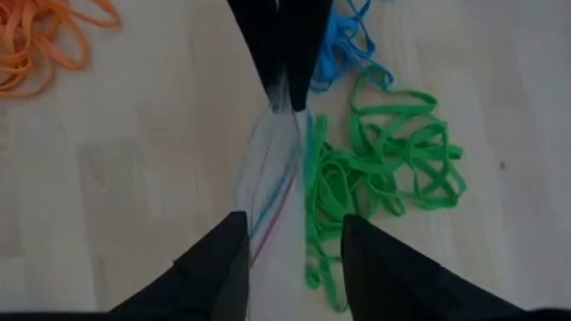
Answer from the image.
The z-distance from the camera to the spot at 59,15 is 27 centimeters.
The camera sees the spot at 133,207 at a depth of 27 centimeters.
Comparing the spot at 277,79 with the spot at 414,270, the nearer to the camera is the spot at 414,270.
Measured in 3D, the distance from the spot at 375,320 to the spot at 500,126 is 30 centimeters.
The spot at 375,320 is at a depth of 8 centimeters.
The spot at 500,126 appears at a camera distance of 33 centimeters.
